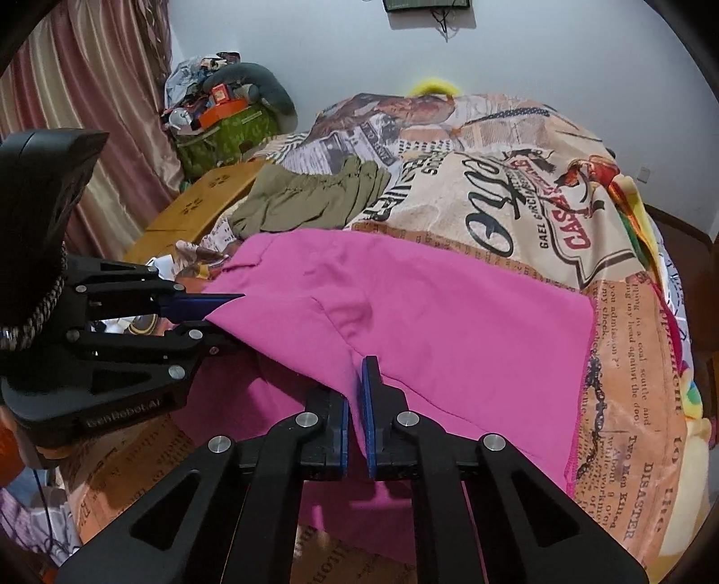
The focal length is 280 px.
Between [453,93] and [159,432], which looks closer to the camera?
[159,432]

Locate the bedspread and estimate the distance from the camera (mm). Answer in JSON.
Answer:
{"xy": [517, 210], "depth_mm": 273}

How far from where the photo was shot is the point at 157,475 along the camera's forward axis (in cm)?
11.0

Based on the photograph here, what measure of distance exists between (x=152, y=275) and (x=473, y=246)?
0.932ft

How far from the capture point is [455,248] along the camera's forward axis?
0.266 m

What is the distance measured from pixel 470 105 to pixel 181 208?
859 mm

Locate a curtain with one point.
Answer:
[90,81]

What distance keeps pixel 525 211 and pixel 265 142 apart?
108.3 centimetres

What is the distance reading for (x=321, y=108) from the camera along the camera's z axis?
1367 mm

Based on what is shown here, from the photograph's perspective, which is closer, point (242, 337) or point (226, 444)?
point (226, 444)

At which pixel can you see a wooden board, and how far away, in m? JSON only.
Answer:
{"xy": [202, 210], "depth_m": 0.646}

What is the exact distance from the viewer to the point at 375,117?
585mm

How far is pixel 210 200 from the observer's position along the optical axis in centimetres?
67.6

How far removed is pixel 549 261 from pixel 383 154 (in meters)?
0.443

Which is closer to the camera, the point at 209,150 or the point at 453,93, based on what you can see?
the point at 453,93

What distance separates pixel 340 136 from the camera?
23.50 inches

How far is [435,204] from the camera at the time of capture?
0.957ft

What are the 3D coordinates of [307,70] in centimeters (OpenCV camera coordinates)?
(-25.5, -131.4, 117.9)

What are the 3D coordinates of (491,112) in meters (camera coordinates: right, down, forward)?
(0.316, -0.423, 0.463)

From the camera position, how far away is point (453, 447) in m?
0.069
